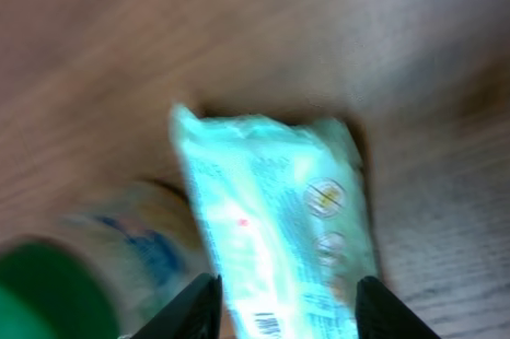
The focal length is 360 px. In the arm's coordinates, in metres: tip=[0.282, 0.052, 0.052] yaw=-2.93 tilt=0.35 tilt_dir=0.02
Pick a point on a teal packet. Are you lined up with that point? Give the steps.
Teal packet: at (274, 179)
Where the gripper would land: (327, 224)
Offset right in the image ≈ -0.019 m
Offset up in the image ≈ 0.014 m
Image right, in the arm's axes = (cos(yaw), sin(yaw)) = (cos(-2.93), sin(-2.93)) = (-0.978, -0.210)
Image up, in the arm's axes = (-sin(yaw), cos(yaw)) = (0.210, -0.978)
Move = offset right × image right + offset up × image up = -0.019 × (-0.978, -0.210) + 0.014 × (0.210, -0.978) = (0.022, -0.010) m
Target = tip + move = (0.282, 0.052) + (0.022, -0.010) = (0.304, 0.042) m
Length of the move = √(0.022² + (-0.010)²) = 0.024 m
Lined up (within 0.02 m)? 0.024 ≥ 0.02, so no
